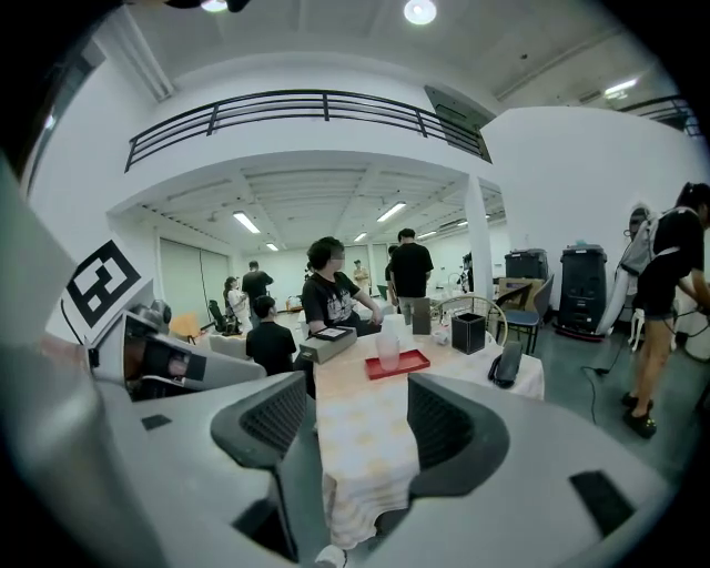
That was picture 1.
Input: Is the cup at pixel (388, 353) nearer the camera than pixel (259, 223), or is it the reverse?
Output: the cup at pixel (388, 353)
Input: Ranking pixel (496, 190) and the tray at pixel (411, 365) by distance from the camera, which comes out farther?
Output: pixel (496, 190)
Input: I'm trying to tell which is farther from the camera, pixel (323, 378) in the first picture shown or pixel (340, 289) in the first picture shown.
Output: pixel (340, 289) in the first picture shown
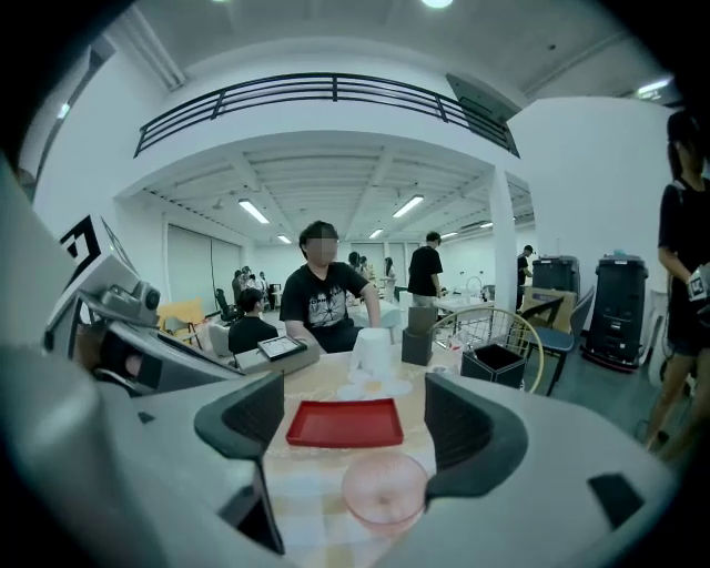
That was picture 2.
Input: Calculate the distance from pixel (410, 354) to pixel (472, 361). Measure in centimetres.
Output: 23 centimeters
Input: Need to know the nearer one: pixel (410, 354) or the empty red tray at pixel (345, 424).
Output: the empty red tray at pixel (345, 424)
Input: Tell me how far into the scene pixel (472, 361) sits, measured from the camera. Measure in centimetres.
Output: 25 centimeters
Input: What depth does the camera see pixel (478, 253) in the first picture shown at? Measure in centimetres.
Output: 228 centimeters
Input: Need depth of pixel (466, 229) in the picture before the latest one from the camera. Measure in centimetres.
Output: 431 centimeters
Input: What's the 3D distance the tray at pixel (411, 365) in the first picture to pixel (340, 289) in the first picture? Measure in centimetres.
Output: 80 centimeters
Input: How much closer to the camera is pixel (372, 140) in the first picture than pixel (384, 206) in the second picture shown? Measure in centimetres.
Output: 212 centimeters
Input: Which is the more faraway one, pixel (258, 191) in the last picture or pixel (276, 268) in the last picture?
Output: pixel (276, 268) in the last picture
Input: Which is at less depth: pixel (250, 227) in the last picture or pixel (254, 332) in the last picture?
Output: pixel (254, 332) in the last picture
